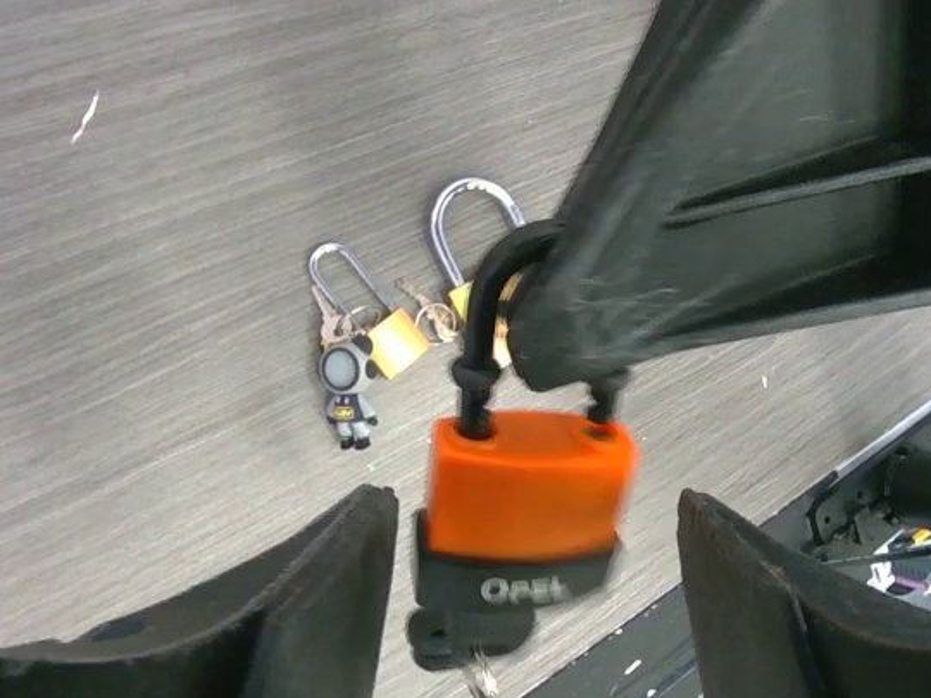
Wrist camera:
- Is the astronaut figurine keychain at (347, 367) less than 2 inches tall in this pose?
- yes
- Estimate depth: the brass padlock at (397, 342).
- Close to 13.8 inches.
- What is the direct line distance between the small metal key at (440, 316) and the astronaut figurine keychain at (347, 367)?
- It's about 2.5 inches.
